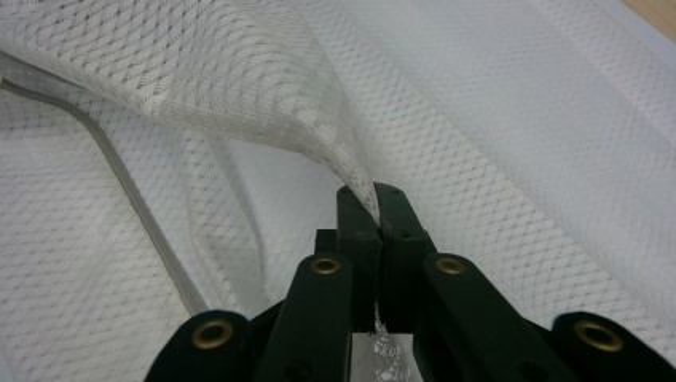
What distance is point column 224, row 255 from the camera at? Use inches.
7.2 inches
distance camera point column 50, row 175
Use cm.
19.7 centimeters
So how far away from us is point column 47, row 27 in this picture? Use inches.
6.3 inches
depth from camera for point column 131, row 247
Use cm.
18.7 centimeters
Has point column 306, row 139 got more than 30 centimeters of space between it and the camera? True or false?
false
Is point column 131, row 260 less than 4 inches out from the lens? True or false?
false
